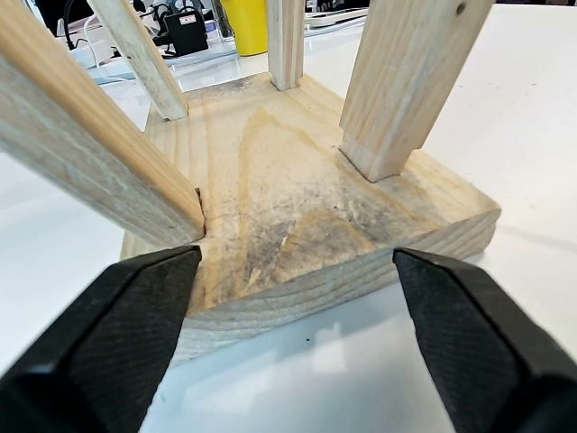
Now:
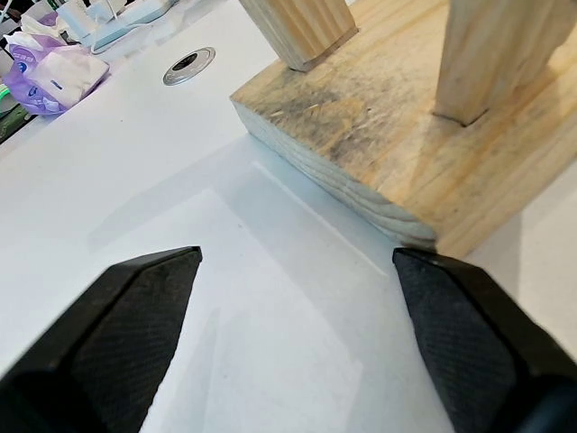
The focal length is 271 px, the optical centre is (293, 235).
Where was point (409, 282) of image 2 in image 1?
on the gripper
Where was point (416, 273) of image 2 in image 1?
on the gripper
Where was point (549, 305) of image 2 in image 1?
out of view
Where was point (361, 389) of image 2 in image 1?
out of view
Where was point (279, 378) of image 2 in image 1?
out of view
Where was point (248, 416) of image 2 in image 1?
out of view
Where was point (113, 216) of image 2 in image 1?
out of view
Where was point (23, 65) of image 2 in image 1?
out of view
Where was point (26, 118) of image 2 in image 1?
out of view
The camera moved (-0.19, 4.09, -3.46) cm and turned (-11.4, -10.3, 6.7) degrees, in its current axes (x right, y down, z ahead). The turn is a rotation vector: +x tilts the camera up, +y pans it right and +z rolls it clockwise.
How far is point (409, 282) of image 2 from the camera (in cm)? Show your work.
In image 1: it moves with the camera, so can't triangulate
Depth by eye ≈ 8.1 cm
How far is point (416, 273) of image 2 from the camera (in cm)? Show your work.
In image 1: it moves with the camera, so can't triangulate
Depth by eye ≈ 7.7 cm
